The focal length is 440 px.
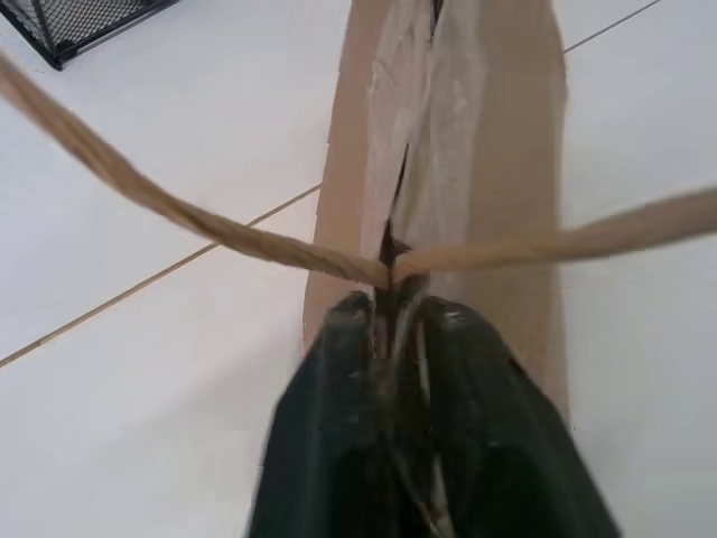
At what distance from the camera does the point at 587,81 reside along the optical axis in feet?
0.73

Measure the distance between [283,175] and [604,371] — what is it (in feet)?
0.57

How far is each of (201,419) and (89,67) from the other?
0.26 meters

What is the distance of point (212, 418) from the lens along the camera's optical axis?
0.614 ft

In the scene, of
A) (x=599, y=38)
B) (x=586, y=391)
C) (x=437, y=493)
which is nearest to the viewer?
(x=437, y=493)

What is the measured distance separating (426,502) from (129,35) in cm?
35.4

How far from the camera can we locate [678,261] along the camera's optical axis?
7.15 inches

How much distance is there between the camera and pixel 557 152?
0.676ft

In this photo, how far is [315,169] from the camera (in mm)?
230

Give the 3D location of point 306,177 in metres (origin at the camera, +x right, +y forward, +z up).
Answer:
(-0.027, 0.230, 0.048)

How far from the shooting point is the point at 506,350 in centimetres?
7.3

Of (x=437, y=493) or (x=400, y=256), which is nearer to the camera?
(x=437, y=493)

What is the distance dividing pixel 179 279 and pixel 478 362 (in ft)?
0.61

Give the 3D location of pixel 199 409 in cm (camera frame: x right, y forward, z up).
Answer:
(-6.9, 19.0, -6.0)

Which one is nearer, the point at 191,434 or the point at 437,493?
the point at 437,493

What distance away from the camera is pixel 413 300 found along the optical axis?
90 mm

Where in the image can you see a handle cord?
(168, 202)

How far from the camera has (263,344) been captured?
197 mm
